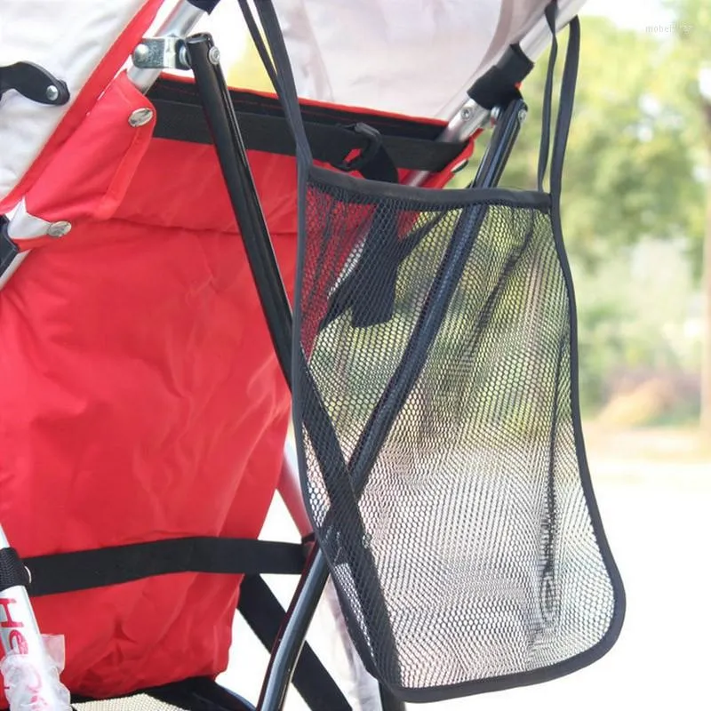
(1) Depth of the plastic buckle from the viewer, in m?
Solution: 1.52 m
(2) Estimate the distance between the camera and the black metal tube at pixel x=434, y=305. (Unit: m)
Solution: 1.41 m
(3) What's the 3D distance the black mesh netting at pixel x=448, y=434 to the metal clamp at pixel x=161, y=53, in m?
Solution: 0.34 m
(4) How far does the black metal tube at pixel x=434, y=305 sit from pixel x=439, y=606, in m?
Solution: 0.22 m
